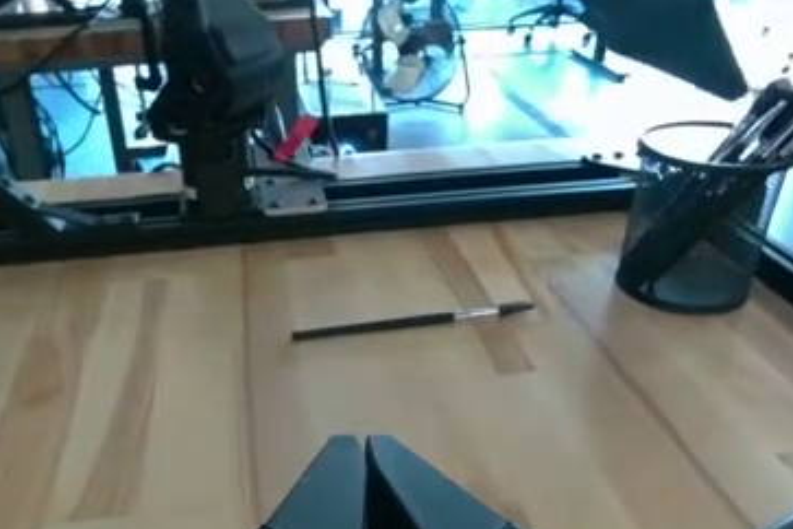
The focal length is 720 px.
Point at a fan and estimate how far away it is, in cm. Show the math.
Position in the image: (409, 57)
Opposite edges: (370, 15), (456, 72)
Apparent span = √((456 − 370)² + (72 − 15)²) = 103 px
Real span ≈ 50.5 cm
Depth = focal length × real span ÷ apparent span = 720 × 50.5 ÷ 103 = 353.0 cm
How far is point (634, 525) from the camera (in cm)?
31.3
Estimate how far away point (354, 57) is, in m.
3.48
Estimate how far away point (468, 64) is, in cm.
378.6
